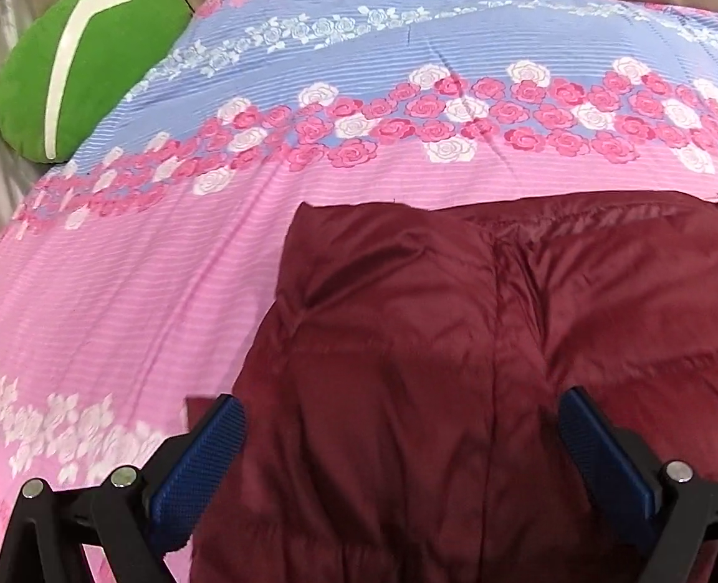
Depth of the dark maroon puffy jacket located at column 525, row 374 from the viewer (centimetres)? Answer in JSON.
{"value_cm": 12.6}
I'd like the distance from the camera to the spot at pixel column 545, row 230. Give it in centimetres. Answer in JSON.
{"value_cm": 16.1}
need distance the dark maroon puffy jacket located at column 525, row 374 to the spot at pixel column 588, row 225
Give it in centimetres. Answer in JSON.
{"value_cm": 8.2}
